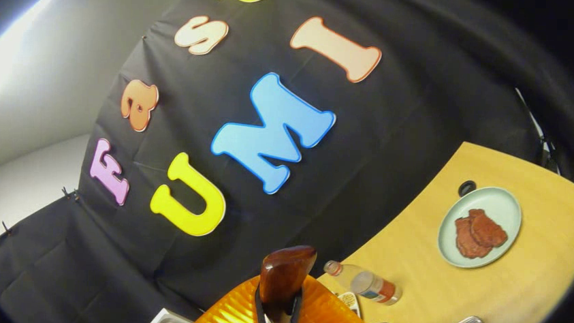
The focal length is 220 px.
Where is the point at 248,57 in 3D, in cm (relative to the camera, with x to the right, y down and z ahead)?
(-13.1, -42.6, 69.8)

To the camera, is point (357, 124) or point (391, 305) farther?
point (357, 124)

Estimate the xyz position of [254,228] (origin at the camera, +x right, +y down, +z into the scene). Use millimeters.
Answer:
(-116, 276, 759)

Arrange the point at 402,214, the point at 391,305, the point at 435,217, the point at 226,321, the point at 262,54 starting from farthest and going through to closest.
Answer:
the point at 262,54, the point at 402,214, the point at 435,217, the point at 391,305, the point at 226,321

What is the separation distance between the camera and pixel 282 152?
71.8 cm

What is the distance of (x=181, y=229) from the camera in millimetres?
801

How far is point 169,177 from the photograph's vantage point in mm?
788

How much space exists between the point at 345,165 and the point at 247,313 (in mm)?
647

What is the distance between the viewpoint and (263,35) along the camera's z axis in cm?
67.8

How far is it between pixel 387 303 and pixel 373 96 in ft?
2.15

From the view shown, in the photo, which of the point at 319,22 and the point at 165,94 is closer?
the point at 319,22

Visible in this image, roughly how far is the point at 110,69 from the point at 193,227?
1114mm

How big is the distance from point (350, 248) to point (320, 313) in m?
0.73

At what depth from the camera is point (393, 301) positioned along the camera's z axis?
0.34 metres

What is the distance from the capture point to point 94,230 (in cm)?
71.4

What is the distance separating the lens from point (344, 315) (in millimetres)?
77

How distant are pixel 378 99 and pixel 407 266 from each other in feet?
1.81

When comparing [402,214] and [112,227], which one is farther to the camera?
[112,227]

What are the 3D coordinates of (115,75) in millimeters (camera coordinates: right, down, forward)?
(-917, -573, 833)

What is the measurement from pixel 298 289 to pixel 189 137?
2.567ft

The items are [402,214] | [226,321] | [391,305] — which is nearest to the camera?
[226,321]

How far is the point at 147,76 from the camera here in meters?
0.77

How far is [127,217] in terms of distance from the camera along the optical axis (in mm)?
778
